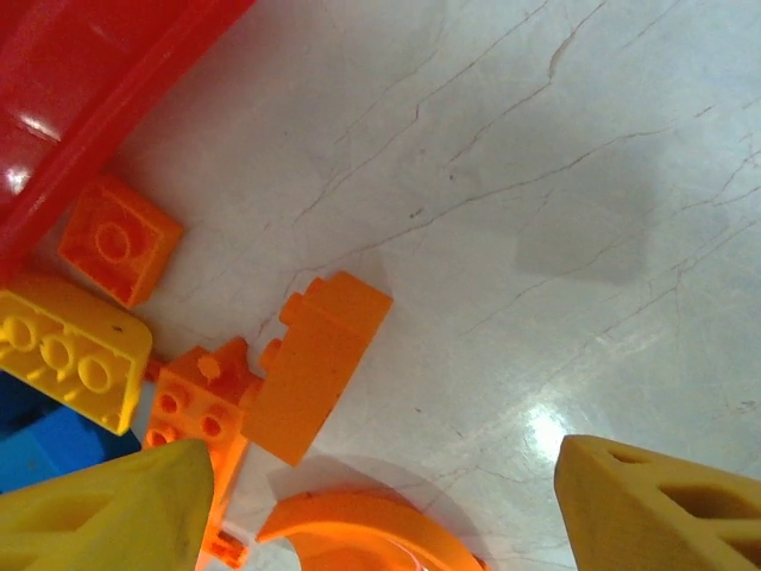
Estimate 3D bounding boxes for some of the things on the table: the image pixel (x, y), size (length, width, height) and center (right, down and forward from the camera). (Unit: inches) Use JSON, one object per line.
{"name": "orange toy brick", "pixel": [331, 326], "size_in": [2.0, 1.0, 1.1], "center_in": [-0.8, 0.9, 5.5]}

